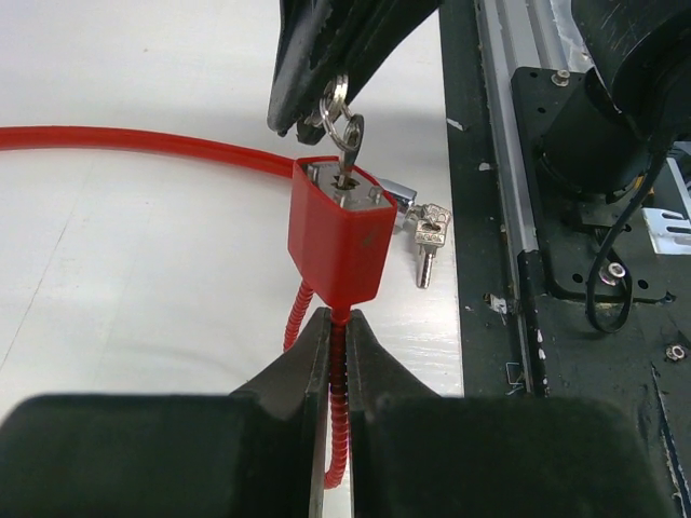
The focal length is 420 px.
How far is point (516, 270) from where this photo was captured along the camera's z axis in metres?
0.271

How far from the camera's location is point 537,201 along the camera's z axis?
0.273 metres

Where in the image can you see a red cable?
(141, 146)

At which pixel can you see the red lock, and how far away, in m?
(337, 239), 0.104 m

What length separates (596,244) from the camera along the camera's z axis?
25.8 cm

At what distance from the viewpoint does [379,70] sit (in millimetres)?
337

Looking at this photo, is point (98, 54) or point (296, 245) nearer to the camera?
point (296, 245)

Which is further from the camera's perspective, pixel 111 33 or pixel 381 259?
pixel 111 33

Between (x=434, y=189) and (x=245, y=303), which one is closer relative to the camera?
(x=245, y=303)

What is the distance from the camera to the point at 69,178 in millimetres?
267

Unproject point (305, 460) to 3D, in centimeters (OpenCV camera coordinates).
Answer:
(-0.6, 2.5, 5.3)

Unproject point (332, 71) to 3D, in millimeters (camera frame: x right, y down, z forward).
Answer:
(-4, -48, 104)

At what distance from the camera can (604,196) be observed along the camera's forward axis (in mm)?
268

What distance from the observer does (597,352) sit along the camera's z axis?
0.766 feet

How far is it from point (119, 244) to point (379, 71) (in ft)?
0.765

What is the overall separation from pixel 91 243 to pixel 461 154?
0.262 m

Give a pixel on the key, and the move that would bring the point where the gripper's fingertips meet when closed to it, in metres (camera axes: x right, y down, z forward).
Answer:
(348, 144), offset (0.004, -0.049, -0.042)

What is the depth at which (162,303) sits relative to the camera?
0.232m

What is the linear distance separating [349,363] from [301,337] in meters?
0.020
